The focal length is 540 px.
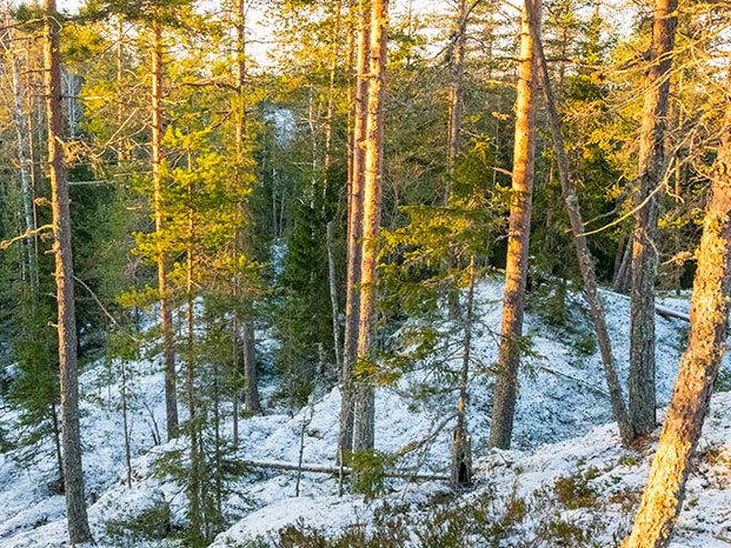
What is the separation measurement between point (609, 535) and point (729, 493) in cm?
162

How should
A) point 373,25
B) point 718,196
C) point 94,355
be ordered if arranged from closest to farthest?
point 718,196 → point 373,25 → point 94,355

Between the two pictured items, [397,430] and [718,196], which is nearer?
[718,196]

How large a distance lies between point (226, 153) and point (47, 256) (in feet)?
52.0

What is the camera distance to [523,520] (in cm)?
758

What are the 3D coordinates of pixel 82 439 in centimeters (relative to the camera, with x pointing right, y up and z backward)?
(-1081, -632, -1945)

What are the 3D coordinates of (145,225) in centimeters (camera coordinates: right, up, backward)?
(-1345, 298, -3182)

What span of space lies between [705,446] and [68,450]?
1116 cm

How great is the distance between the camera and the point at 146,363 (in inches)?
1075

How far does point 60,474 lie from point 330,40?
632 inches

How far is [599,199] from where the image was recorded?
25.9 m

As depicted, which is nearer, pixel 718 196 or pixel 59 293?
pixel 718 196

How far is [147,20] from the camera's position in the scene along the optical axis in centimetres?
1046

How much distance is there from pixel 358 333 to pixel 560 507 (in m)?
4.90

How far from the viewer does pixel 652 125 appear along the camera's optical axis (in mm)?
6109

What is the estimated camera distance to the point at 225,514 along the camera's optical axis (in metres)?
12.2

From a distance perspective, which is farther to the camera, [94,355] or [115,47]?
[94,355]

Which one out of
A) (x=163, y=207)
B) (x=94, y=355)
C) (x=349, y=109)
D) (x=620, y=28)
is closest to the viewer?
(x=163, y=207)

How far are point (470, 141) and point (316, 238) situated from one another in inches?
308

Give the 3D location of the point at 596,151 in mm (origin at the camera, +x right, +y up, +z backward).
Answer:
(8725, 4688, -22006)

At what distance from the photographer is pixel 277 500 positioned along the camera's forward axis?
1310cm

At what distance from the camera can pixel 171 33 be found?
46.0ft

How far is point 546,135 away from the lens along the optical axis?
19.5 m
